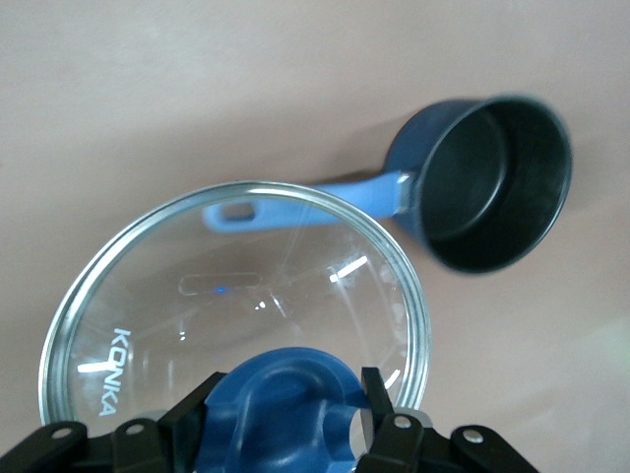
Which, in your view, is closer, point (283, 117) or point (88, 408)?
point (88, 408)

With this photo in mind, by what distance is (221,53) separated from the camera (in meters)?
0.325

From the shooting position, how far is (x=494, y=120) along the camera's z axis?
15.83 inches

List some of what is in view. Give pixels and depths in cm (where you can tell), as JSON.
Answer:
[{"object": "glass lid", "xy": [237, 286]}, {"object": "pot", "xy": [492, 181], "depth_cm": 43.6}]

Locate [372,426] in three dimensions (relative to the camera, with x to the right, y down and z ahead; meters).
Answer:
(0.017, 0.058, 0.120)

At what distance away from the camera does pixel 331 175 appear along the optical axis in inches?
15.46

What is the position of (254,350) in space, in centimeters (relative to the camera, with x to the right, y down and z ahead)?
(-6.4, 11.0, 38.3)

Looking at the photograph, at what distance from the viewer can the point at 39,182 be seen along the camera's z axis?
1.050 ft

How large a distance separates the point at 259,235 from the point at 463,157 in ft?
0.782

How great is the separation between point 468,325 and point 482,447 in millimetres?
462

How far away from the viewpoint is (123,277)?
0.318 metres

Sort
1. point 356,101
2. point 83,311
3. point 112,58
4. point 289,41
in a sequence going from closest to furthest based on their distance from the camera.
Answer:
1. point 83,311
2. point 112,58
3. point 289,41
4. point 356,101

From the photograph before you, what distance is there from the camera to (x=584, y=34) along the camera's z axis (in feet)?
1.379

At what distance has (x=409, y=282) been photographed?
188mm

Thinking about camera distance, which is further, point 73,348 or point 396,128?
point 396,128

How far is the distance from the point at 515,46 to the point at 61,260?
0.500m

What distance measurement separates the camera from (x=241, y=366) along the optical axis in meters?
0.140

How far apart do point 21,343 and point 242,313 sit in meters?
0.212
